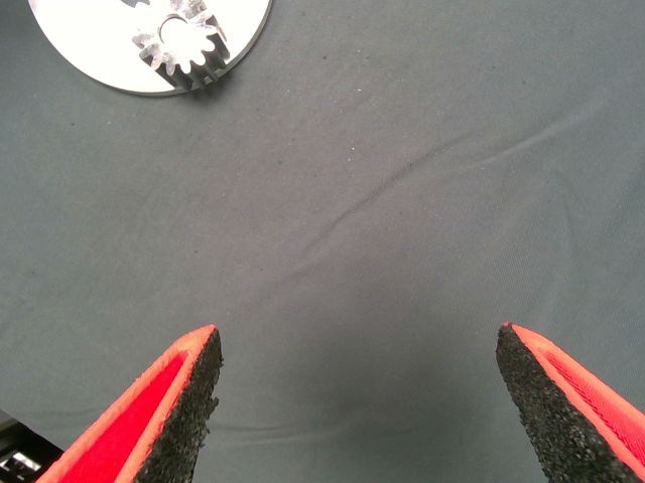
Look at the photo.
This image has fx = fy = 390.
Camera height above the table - 228 millimetres
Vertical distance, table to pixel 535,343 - 146 millimetres
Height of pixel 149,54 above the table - 28 millimetres
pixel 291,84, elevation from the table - 0 millimetres
